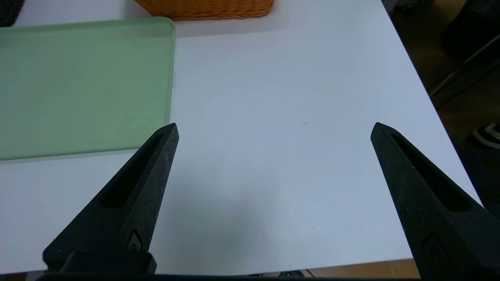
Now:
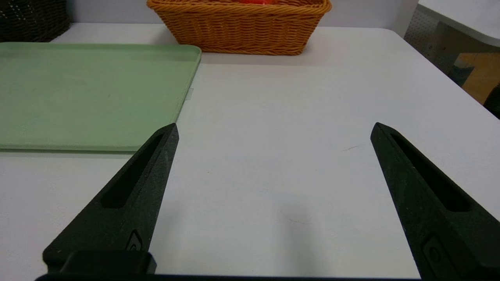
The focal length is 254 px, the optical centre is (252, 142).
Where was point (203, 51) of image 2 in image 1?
[175, 21]
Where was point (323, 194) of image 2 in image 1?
[282, 165]
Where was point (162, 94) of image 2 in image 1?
[151, 83]
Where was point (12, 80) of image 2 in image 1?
[13, 81]
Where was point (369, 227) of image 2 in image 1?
[310, 185]
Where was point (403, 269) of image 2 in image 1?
[326, 209]
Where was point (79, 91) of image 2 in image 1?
[79, 88]
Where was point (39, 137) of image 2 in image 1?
[69, 141]
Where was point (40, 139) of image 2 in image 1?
[71, 143]
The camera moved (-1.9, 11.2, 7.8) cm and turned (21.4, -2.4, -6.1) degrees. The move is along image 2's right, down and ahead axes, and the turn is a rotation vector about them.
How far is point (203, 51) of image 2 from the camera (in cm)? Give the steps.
In image 1: (175, 21)
Lens distortion: small
Without the rotation = (175, 21) rotated by (-21.4, 2.4, 6.1) degrees = (201, 118)
Shift in y = 118 - 51 = 67 px
Pixels from centre = 118 - 142 = -24 px
Depth = (focal length * move down - pixels from centre * move ahead) / shift = (254 * 11.2 - (-24) * 7.8) / 67 = (2844.8 - (-187.2)) / 67 = 3032 / 67 = 45.3 cm
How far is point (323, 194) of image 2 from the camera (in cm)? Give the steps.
In image 1: (282, 165)
Lens distortion: small
Without the rotation = (282, 165) rotated by (-21.4, 2.4, 6.1) degrees = (289, 274)
Shift in y = 274 - 194 = 80 px
Pixels from centre = 274 - 142 = 132 px
Depth = (focal length * move down - pixels from centre * move ahead) / shift = (254 * 11.2 - 132 * 7.8) / 80 = (2844.8 - 1029.6) / 80 = 1815.2 / 80 = 22.7 cm
